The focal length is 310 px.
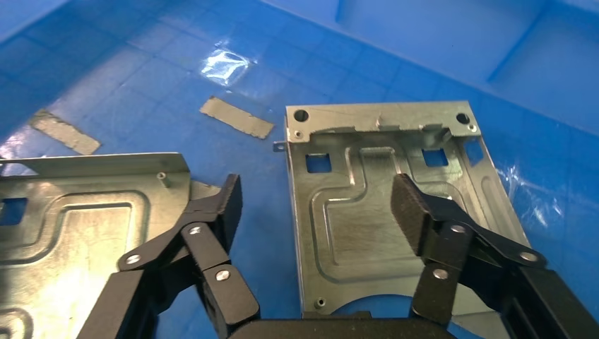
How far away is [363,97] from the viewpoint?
0.279m

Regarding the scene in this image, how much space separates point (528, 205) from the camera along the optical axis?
24.0 centimetres

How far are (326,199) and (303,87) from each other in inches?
4.57

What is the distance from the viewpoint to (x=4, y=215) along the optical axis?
19.9 cm

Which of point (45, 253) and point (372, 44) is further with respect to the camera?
point (372, 44)

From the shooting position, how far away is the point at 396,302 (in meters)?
0.183

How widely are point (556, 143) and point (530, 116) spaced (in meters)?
0.033

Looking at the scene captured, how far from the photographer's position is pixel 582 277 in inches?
8.56

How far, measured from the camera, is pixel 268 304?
0.190 meters

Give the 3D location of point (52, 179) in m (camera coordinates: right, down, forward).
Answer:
(-0.172, 0.004, 0.211)

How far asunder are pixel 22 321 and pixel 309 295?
0.160 m

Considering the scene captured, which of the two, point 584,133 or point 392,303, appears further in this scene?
point 584,133

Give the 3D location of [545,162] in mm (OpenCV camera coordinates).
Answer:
(210, -9, 262)

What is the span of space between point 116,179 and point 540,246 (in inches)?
12.06

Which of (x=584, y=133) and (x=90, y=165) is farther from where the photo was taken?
(x=584, y=133)

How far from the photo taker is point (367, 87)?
0.933 ft

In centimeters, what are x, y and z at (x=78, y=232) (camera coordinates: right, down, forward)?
(-14.3, 3.8, 19.5)

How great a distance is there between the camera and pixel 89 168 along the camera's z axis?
0.206m

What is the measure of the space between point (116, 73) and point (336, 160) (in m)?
0.205

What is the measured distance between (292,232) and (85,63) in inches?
9.24

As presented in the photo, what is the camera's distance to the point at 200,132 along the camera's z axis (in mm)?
245
